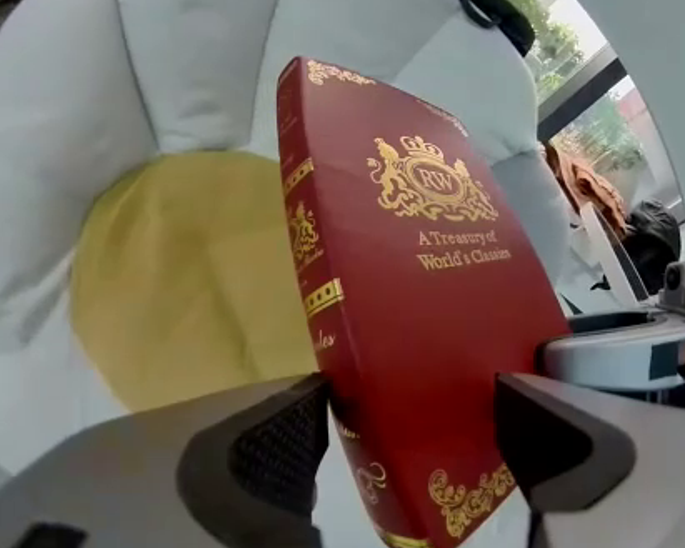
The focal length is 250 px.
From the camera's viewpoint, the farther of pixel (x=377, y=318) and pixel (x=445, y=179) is pixel (x=445, y=179).
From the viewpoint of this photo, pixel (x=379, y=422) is eight centimetres away.
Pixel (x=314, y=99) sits eleven centimetres from the camera.
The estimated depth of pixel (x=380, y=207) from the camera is ten centimetres.
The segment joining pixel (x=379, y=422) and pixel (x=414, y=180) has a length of ten centimetres.
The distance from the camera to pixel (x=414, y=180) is eleven centimetres.
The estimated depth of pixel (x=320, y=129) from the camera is eleven centimetres.
